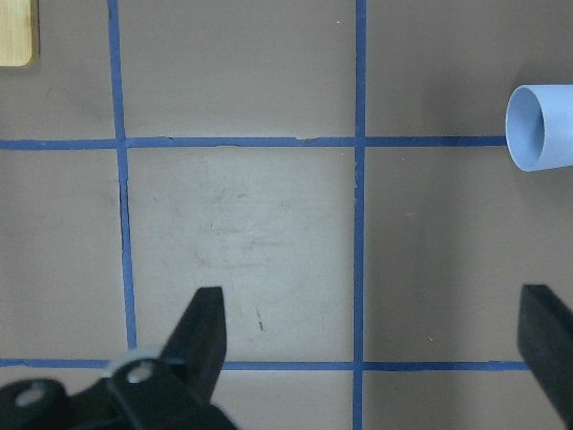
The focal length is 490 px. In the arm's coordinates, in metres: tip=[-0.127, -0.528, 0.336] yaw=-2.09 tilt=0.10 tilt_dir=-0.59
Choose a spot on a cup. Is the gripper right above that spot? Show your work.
Cup: at (559, 126)
Going straight down, the gripper lands at: (353, 179)
Gap right in the picture ≈ 0.171 m
Gap up in the picture ≈ 0.052 m
Picture right, in the arm's axes = (cos(yaw), sin(yaw)) = (cos(-2.09), sin(-2.09)) = (-0.496, -0.868)
Picture up, in the arm's axes = (-sin(yaw), cos(yaw)) = (0.868, -0.496)
Move = gap right * picture right + gap up * picture up = 0.171 * (-0.496, -0.868) + 0.052 * (0.868, -0.496) = (-0.040, -0.174) m
Goal = tip + move = (-0.127, -0.528) + (-0.040, -0.174) = (-0.167, -0.702) m
Length of the move = sqrt((-0.040)^2 + (-0.174)^2) = 0.179 m
Lined up (within 0.02 m)? 0.179 >= 0.02, so no
